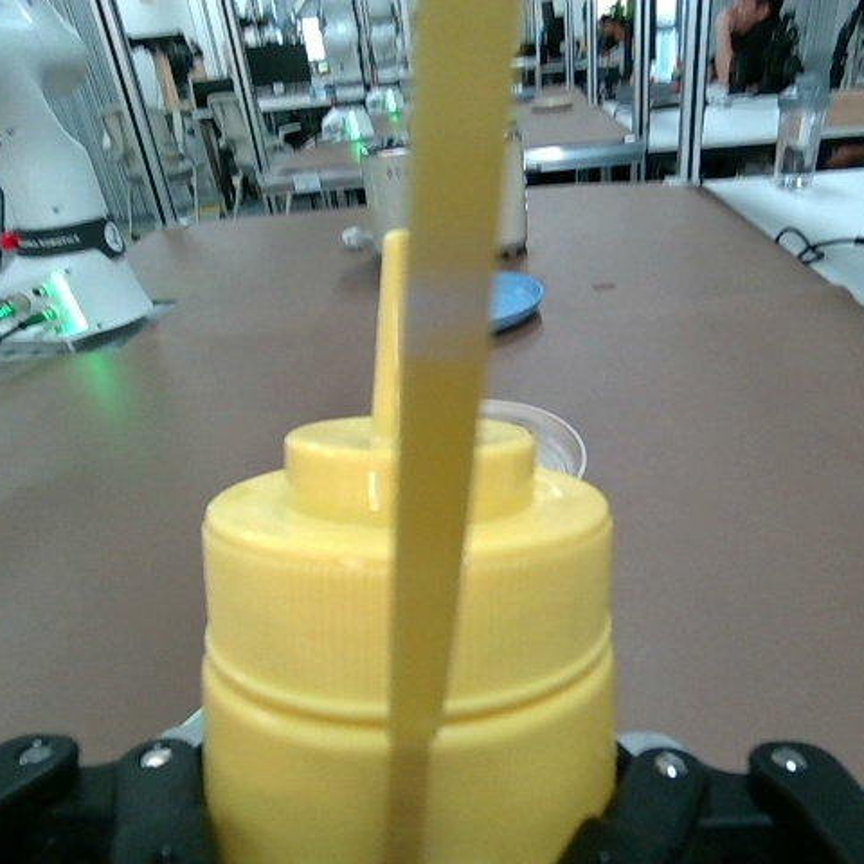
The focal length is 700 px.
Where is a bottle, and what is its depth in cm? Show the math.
Pixel: (803, 103)
Edges: (778, 130), (821, 132)
Size in the image = √((821 - 778)² + (132 - 130)²) = 43 px
True size ≈ 8.2 cm
Depth = focal length · true size / size in the image = 700 · 8.2 / 43 = 133.5 cm
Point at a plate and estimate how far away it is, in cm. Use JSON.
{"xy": [515, 297], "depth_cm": 86.9}
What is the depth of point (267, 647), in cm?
8.5
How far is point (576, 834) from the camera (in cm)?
8.9
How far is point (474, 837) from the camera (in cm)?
8.5
